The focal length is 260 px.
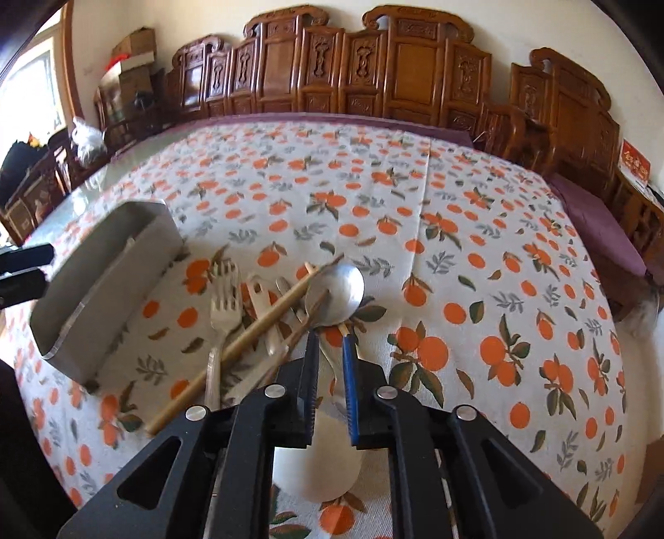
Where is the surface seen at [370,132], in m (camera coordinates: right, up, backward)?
(0.089, 0.332, -0.503)

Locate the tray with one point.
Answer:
[104,282]

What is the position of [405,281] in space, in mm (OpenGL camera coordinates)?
(65, -1, -217)

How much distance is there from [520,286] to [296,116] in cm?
119.8

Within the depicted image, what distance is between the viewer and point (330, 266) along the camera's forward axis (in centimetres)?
22.0

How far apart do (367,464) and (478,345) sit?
4.79 inches

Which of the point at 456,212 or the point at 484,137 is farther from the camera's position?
the point at 484,137

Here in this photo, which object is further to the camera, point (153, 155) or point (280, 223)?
point (153, 155)

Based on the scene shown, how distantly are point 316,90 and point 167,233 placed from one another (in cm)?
121.1

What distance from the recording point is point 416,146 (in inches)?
17.58

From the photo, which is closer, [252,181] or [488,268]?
[488,268]

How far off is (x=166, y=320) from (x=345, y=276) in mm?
163

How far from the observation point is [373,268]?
228 millimetres

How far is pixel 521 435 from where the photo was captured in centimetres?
12.0

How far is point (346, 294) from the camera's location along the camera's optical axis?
19.1 centimetres

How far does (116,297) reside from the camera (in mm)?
172

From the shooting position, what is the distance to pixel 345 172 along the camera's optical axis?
35.4 cm

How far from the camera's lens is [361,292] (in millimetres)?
187
